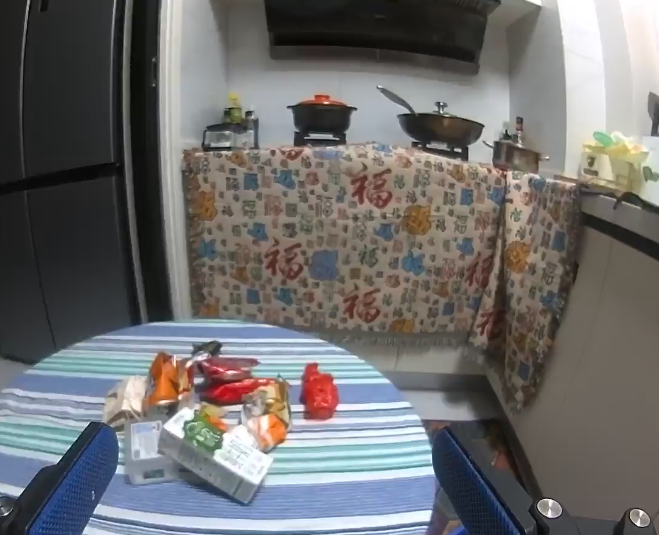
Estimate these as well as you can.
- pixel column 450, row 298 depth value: 116.1 cm
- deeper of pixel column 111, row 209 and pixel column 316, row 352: pixel column 111, row 209
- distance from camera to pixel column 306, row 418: 49.8 cm
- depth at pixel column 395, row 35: 132.2 cm
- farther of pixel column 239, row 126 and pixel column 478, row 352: pixel column 239, row 126
